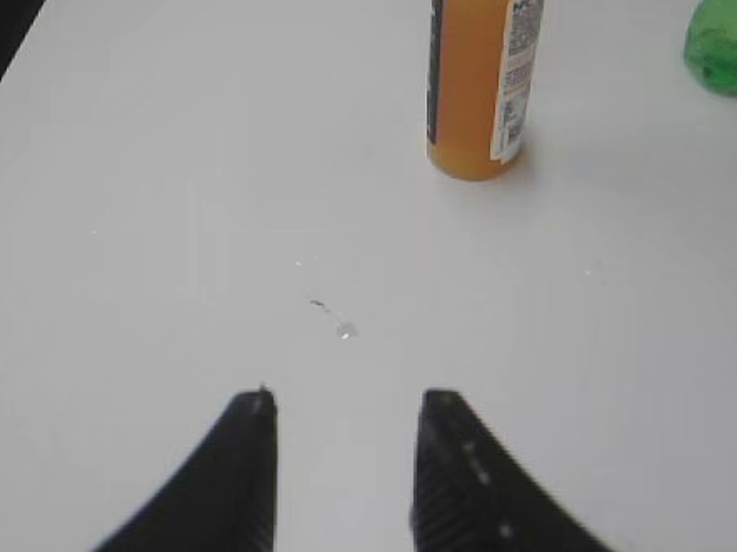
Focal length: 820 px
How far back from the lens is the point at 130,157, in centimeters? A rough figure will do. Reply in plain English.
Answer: About 47 cm.
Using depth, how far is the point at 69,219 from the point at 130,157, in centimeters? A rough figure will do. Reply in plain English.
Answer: Looks like 5 cm.
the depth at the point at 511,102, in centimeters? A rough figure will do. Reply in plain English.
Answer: I'd estimate 41 cm.
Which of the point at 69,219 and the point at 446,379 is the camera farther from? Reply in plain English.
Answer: That would be the point at 69,219.
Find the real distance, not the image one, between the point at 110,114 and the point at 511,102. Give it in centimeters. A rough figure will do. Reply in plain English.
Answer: That's roughly 25 cm.
